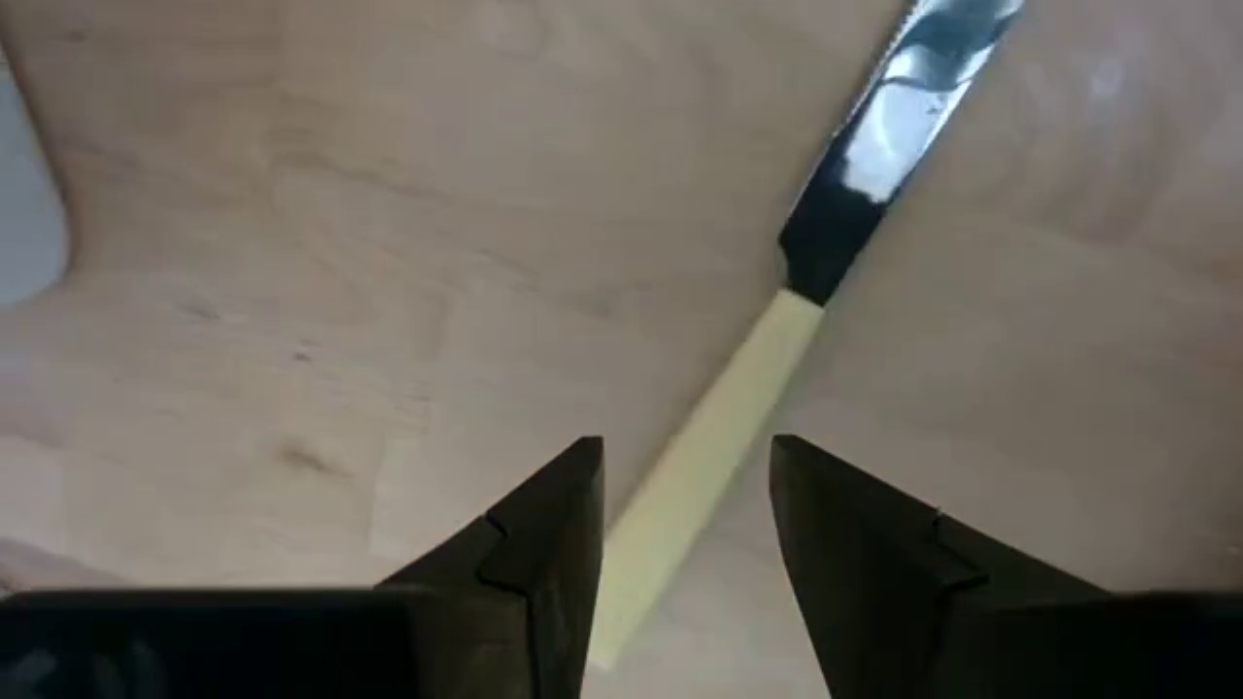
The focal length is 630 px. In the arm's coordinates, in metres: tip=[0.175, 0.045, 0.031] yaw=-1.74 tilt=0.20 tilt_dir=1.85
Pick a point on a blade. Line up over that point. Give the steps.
Blade: pixel (847, 200)
Spot straight below the gripper: (701, 365)
Offset right in the image ≈ 0.027 m
Offset up in the image ≈ 0.038 m
Image right, in the arm's axes = (cos(yaw), sin(yaw)) = (cos(-1.74), sin(-1.74)) = (-0.168, -0.986)
Image up, in the arm's axes = (-sin(yaw), cos(yaw)) = (0.986, -0.168)
Move = offset right × image right + offset up × image up = 0.027 × (-0.168, -0.986) + 0.038 × (0.986, -0.168) = (0.033, -0.033) m
New position = tip + move = (0.175, 0.045) + (0.033, -0.033) = (0.208, 0.012) m
Length of the move = √(0.033² + (-0.033)²) = 0.047 m
Lined up already (within 0.02 m)? 0.047 ≥ 0.02, so no
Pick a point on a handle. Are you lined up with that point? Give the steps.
Handle: pixel (657, 527)
Spot straight below the gripper: (701, 365)
Offset right in the image ≈ -0.009 m
Offset up in the image ≈ -0.047 m
Image right, in the arm's axes = (cos(yaw), sin(yaw)) = (cos(-1.74), sin(-1.74)) = (-0.168, -0.986)
Image up, in the arm's axes = (-sin(yaw), cos(yaw)) = (0.986, -0.168)
Move = offset right × image right + offset up × image up = -0.009 × (-0.168, -0.986) + (-0.047) × (0.986, -0.168) = (-0.045, 0.017) m
New position = tip + move = (0.175, 0.045) + (-0.045, 0.017) = (0.130, 0.062) m
Length of the move = √((-0.045)² + 0.017²) = 0.048 m
Lined up (within 0.02 m)? 0.048 ≥ 0.02, so no
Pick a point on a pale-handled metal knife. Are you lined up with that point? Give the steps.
Pale-handled metal knife: pixel (921, 84)
Spot straight below the gripper: (701, 365)
Offset right in the image ≈ 0.037 m
Offset up in the image ≈ 0.059 m
Image right, in the arm's axes = (cos(yaw), sin(yaw)) = (cos(-1.74), sin(-1.74)) = (-0.168, -0.986)
Image up, in the arm's axes = (-sin(yaw), cos(yaw)) = (0.986, -0.168)
Move = offset right × image right + offset up × image up = 0.037 × (-0.168, -0.986) + 0.059 × (0.986, -0.168) = (0.052, -0.046) m
New position = tip + move = (0.175, 0.045) + (0.052, -0.046) = (0.227, -0.001) m
Length of the move = √(0.052² + (-0.046)²) = 0.069 m
Lined up (within 0.02 m)? 0.069 ≥ 0.02, so no
